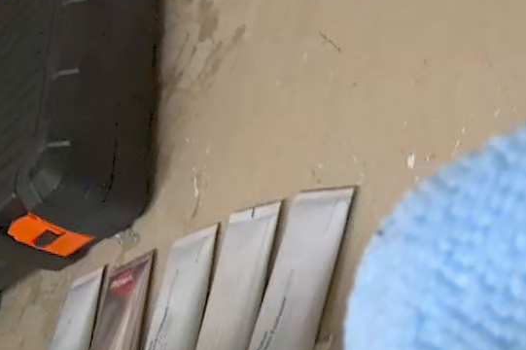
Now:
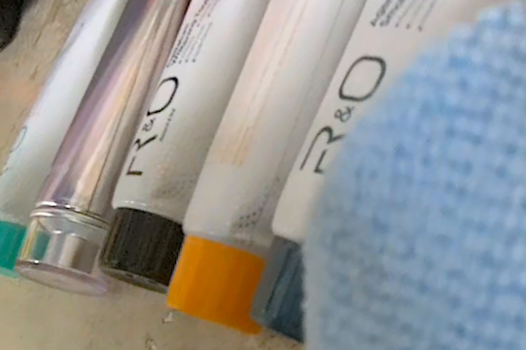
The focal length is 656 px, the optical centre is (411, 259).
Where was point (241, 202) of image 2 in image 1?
out of view
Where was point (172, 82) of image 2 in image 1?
out of view
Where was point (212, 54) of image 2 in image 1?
out of view
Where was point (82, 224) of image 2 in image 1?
out of view
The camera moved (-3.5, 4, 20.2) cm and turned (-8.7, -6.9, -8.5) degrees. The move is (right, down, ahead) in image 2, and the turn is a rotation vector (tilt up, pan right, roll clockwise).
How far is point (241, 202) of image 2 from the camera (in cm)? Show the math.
In image 1: out of view, so can't triangulate
Estimated depth ~ 17.2 cm
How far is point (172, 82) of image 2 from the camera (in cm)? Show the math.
In image 1: out of view, so can't triangulate
Estimated depth ~ 21.9 cm
